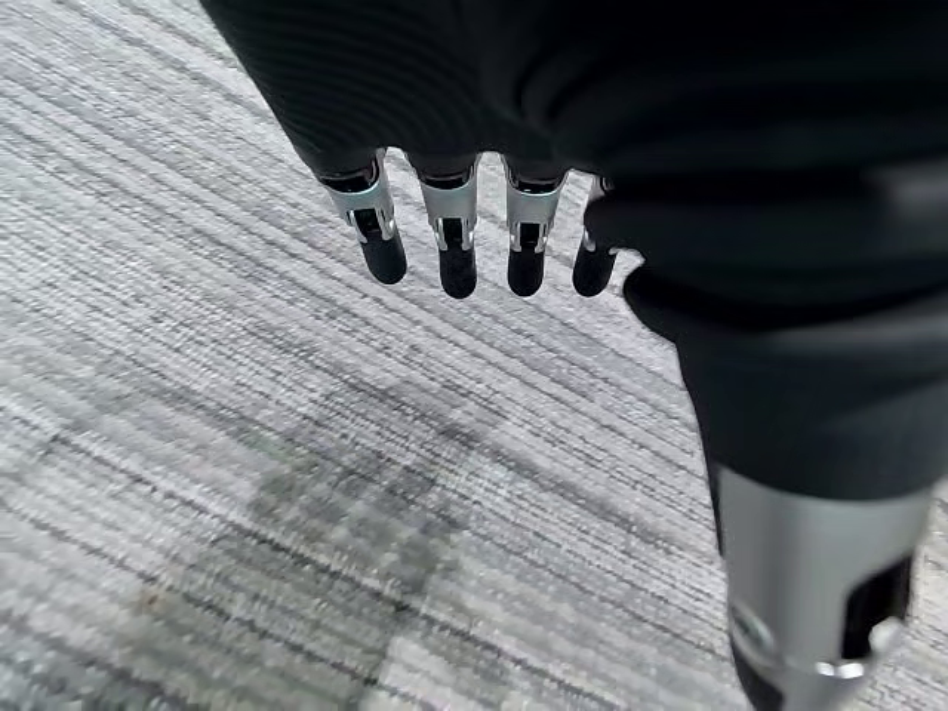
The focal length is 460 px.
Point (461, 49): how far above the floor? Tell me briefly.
Its height is 187 millimetres.
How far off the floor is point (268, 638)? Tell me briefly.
It's 0 millimetres up.
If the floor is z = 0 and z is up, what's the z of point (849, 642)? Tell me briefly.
Its height is 162 millimetres.
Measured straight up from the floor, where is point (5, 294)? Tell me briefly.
It's 0 millimetres up.
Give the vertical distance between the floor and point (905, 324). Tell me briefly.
Its height is 196 millimetres.
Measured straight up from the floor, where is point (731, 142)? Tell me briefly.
It's 199 millimetres up.
